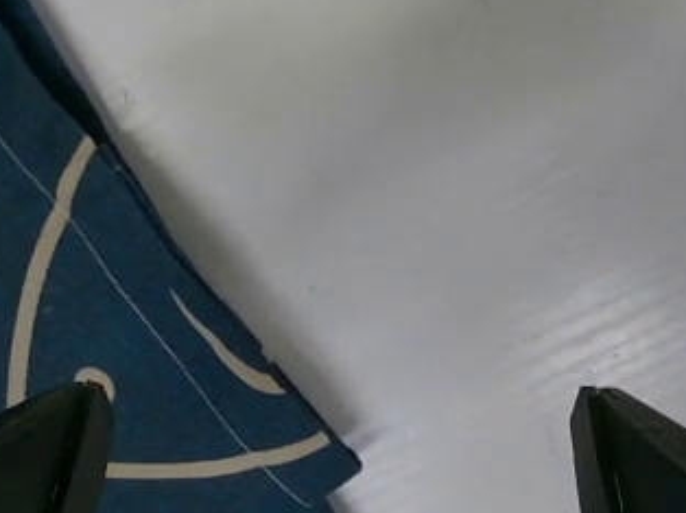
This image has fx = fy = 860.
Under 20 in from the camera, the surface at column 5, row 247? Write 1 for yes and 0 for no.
1
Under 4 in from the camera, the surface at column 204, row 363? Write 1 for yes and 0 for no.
0
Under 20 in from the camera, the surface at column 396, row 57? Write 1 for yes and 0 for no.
1
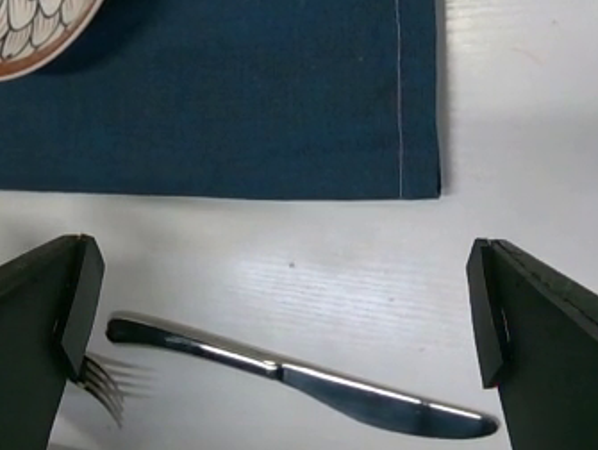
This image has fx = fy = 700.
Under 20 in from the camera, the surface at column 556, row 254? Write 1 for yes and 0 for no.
1
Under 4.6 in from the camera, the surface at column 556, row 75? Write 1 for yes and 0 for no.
0
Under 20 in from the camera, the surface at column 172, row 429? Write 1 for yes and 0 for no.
1
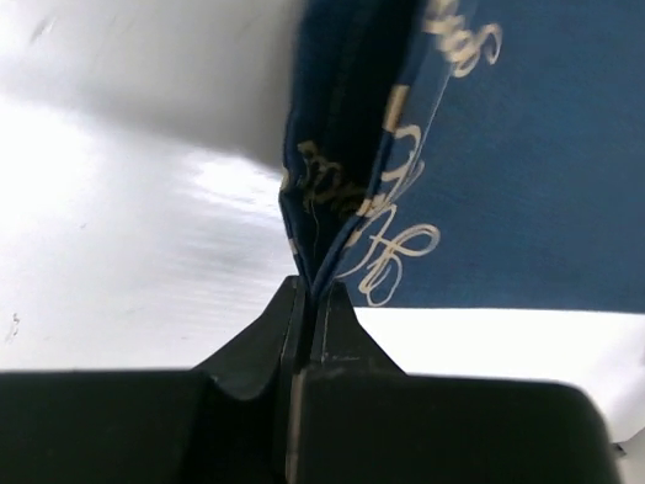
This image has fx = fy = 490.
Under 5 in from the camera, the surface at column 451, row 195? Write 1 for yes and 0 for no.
0
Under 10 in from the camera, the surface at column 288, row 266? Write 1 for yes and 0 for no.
1
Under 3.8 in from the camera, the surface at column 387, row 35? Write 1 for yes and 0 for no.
0
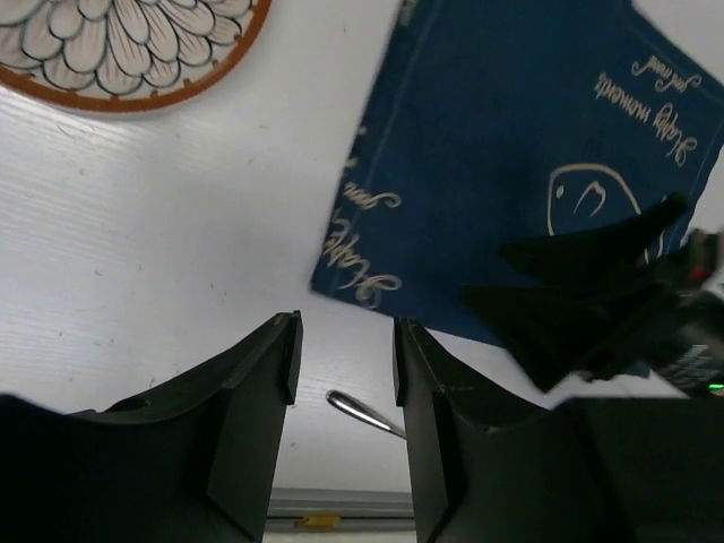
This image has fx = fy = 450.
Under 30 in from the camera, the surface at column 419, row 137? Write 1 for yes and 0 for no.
1
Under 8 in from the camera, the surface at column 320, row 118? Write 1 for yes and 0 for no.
0
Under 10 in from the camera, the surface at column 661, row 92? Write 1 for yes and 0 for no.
0
